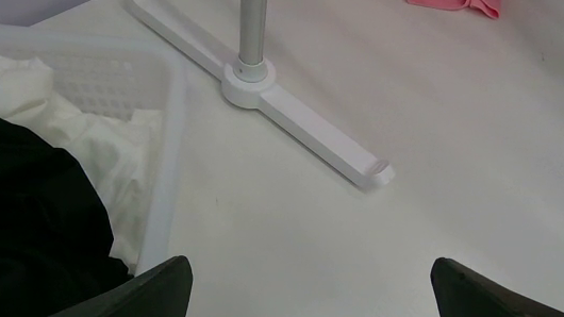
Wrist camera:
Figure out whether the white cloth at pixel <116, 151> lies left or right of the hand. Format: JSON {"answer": "left"}
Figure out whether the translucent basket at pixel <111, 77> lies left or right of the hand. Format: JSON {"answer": "left"}
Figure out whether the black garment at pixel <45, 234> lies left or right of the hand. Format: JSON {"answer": "left"}
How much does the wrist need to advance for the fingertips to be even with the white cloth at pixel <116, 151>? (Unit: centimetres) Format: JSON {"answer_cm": 15.9}
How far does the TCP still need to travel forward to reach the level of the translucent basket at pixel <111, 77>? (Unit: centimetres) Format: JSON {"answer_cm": 23.4}
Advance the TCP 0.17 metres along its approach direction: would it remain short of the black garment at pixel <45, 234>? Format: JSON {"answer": false}
